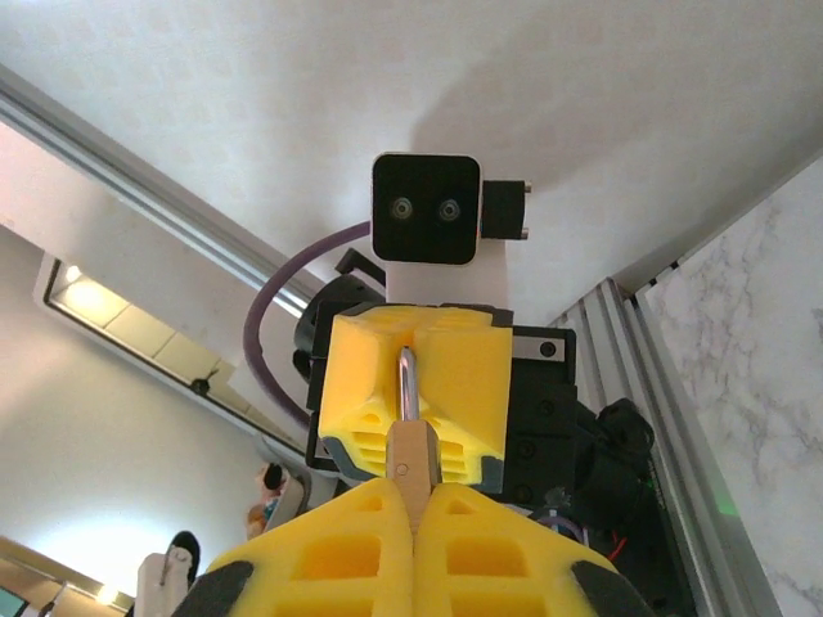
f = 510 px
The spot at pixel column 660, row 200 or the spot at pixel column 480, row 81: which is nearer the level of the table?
spot at pixel column 660, row 200
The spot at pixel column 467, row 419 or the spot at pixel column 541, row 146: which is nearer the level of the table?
spot at pixel column 541, row 146
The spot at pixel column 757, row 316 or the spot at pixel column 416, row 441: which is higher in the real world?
spot at pixel column 416, row 441
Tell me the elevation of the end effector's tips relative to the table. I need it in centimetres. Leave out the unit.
28.1
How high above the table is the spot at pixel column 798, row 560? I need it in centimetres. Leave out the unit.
0.0
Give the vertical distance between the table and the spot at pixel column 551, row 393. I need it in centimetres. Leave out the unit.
22.6
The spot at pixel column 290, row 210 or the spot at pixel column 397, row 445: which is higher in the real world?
spot at pixel column 290, row 210
